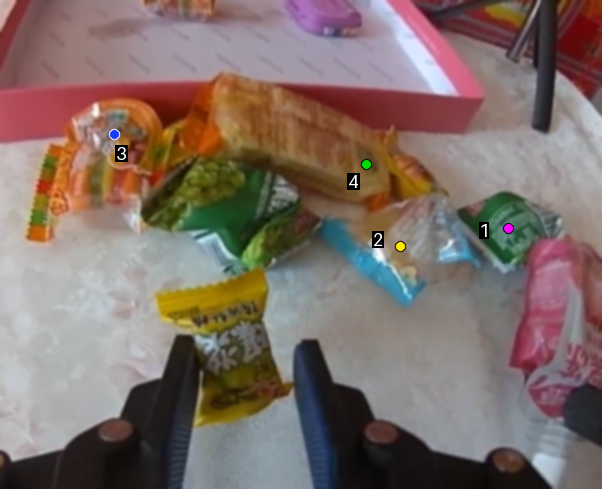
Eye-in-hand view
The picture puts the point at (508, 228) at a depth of 17.8 cm.
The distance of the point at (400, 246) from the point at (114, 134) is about 12.4 cm.
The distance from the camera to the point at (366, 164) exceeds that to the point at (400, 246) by 2.6 cm.
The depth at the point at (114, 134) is 16.1 cm.
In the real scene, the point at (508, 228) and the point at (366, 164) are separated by 7.2 cm, point to point.
